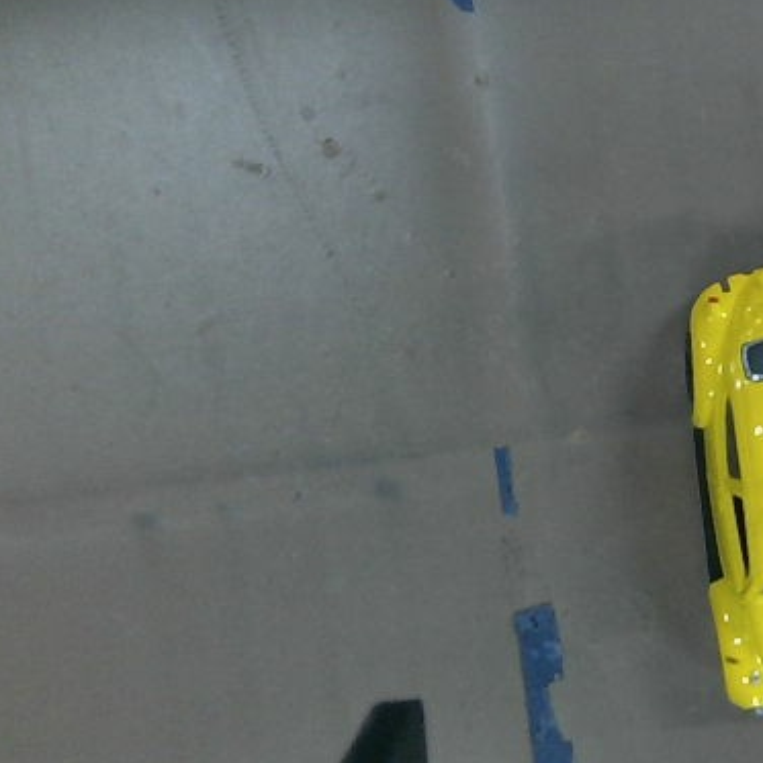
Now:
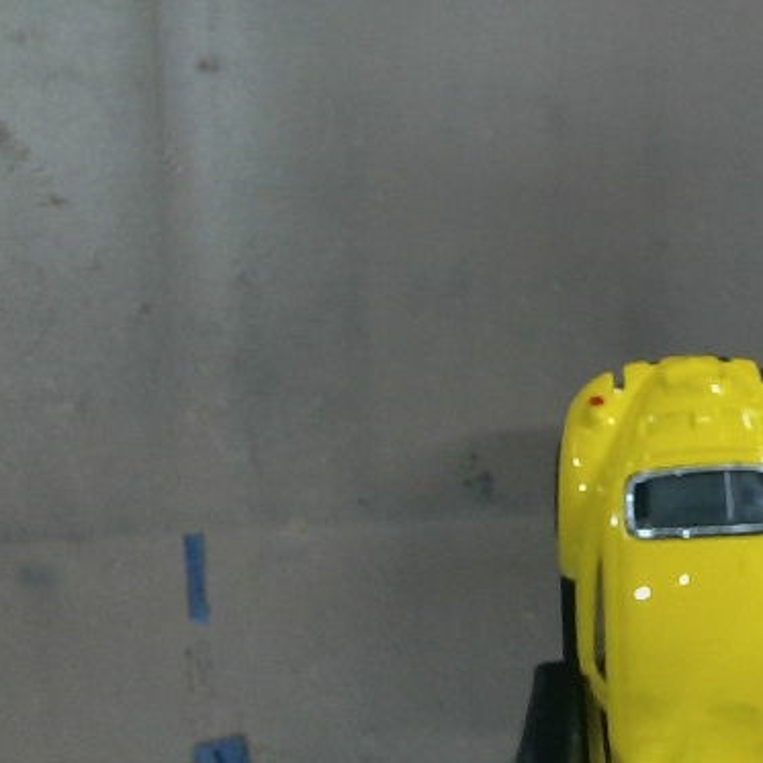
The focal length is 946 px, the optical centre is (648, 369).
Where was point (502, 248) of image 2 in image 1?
[718, 202]
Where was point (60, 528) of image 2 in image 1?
[401, 450]
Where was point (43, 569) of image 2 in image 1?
[391, 482]
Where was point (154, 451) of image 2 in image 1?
[466, 384]
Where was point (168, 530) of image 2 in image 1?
[482, 446]
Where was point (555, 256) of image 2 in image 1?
[760, 204]
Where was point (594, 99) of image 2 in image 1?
out of view
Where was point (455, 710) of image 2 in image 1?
[712, 572]
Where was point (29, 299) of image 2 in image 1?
[364, 275]
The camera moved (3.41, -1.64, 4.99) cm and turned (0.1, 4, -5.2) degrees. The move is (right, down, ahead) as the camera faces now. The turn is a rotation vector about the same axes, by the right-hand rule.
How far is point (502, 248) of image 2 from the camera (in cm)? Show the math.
In image 1: (718, 202)
Lens distortion: small
With the camera's turn undone = (718, 202) rotated by (-0.1, -4, 5.2) degrees = (667, 208)
Parallax in x = 667 - 502 = 165 px
Pixels from centre = 667 - 648 = 19 px
Depth = (focal length × move right - pixels from centre × move ahead) / parallax = (946 × 3.41 - 19 × 4.99) / 165 = (3225.86 - 94.81) / 165 = 3131.05 / 165 = 19.0 cm
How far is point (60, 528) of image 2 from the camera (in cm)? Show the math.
In image 1: (401, 450)
Lens distortion: small
With the camera's turn undone = (401, 450) rotated by (-0.1, -4, 5.2) degrees = (322, 427)
Parallax in x = 322 - 60 = 262 px
Pixels from centre = 322 - 648 = -326 px
Depth = (focal length × move right - pixels from centre × move ahead) / parallax = (946 × 3.41 - (-326) × 4.99) / 262 = (3225.86 - (-1626.74)) / 262 = 4852.6 / 262 = 18.5 cm
